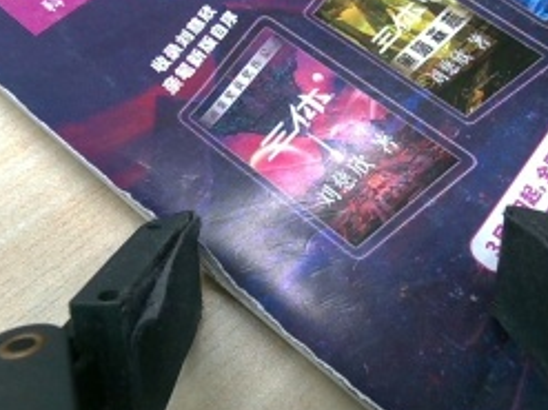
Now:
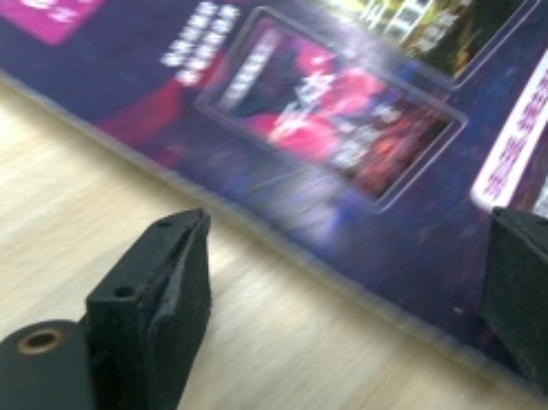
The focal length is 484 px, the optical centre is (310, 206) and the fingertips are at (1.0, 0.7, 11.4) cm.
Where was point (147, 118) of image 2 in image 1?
[119, 127]
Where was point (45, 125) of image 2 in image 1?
[26, 130]
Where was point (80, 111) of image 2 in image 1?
[47, 111]
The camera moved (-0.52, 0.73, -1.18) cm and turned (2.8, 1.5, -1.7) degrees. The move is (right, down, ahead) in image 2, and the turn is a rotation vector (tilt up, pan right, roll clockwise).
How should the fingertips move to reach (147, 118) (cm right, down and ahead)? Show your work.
Same point in image 1: (119, 127)
Lens distortion: small
With the camera's turn undone = (119, 127) rotated by (-2.8, -1.5, 1.7) degrees = (108, 145)
Disparity in x = 108 − 147 = -39 px
Pixels from centre = 108 − 310 = -202 px
Depth = (focal length × move right − pixels from centre × move ahead) ÷ disparity = (484 × (-0.52) − (-202) × (-1.18)) ÷ (-39) = (-251.68 − 238.36) ÷ (-39) = -490.04 ÷ (-39) = 12.6 cm
Right of the camera = (x − centre x) × depth ÷ focal length = (147 − 310) × 12.6 ÷ 484 = -4.2 cm
Down from the camera = (y − centre y) × depth ÷ focal length = (118 − 206) × 12.6 ÷ 484 = -2.3 cm
Offset = (right, down, depth) − fingertips = (-4.2, -2.3, 12.6) − (1.0, 0.7, 11.4) = (-5.2, -3.0, 1.2) cm
If I closed now, would that point be between the fingertips? no
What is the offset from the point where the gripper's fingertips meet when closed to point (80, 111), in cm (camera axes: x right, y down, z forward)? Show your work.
Same point in image 1: (47, 111)
Lens distortion: small
With the camera's turn undone = (47, 111) rotated by (-2.8, -1.5, 1.7) degrees = (35, 126)
Disparity in x = 35 − 80 = -45 px
Pixels from centre = 35 − 310 = -275 px
Depth = (focal length × move right − pixels from centre × move ahead) ÷ disparity = (484 × (-0.52) − (-275) × (-1.18)) ÷ (-45) = (-251.68 − 324.5) ÷ (-45) = -576.18 ÷ (-45) = 12.8 cm
Right of the camera = (x − centre x) × depth ÷ focal length = (80 − 310) × 12.8 ÷ 484 = -6.1 cm
Down from the camera = (y − centre y) × depth ÷ focal length = (111 − 206) × 12.8 ÷ 484 = -2.5 cm
Offset = (right, down, depth) − fingertips = (-6.1, -2.5, 12.8) − (1.0, 0.7, 11.4) = (-7.1, -3.2, 1.4) cm
If I closed now, would that point be between the fingertips? no
